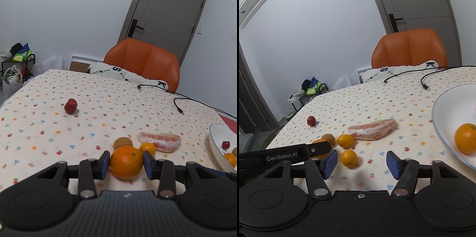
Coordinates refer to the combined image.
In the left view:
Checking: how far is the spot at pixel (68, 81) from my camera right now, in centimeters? Its depth is about 34.3 cm.
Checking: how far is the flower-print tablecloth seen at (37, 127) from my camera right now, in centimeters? Its depth is about 18.6 cm.
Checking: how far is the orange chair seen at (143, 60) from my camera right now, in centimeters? Its depth is about 79.9 cm.
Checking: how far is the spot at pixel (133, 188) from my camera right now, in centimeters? Its depth is about 15.1 cm.
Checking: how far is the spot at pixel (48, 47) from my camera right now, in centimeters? Its depth is about 132.7 cm.
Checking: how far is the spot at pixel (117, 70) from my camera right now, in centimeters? Its depth is about 72.6 cm.
